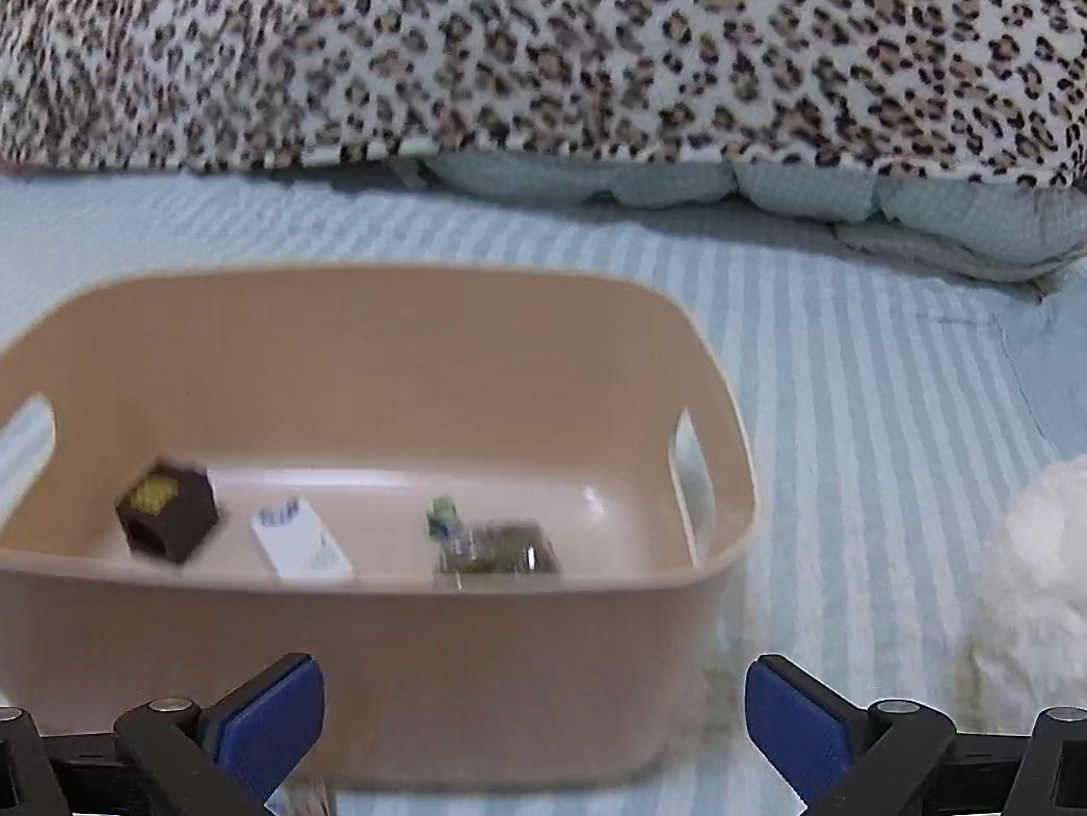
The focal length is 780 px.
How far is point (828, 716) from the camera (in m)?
0.106
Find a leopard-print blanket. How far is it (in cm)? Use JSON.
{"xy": [582, 28], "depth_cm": 56.9}
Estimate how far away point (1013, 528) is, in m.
0.240
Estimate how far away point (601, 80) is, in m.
0.593
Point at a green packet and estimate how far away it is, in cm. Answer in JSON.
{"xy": [499, 553], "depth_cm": 32.1}
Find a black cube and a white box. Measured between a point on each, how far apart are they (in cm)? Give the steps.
Black cube: pixel (166, 508), depth: about 32.5 cm
White box: pixel (301, 543), depth: about 33.5 cm
Gap in the image plane: about 6.6 cm
Depth gap = 33.5 - 32.5 = 1.0 cm
Straight-line distance = sqrt(gap in the image plane^2 + depth gap^2) = sqrt(6.6^2 + 1.0^2) = 6.7 cm
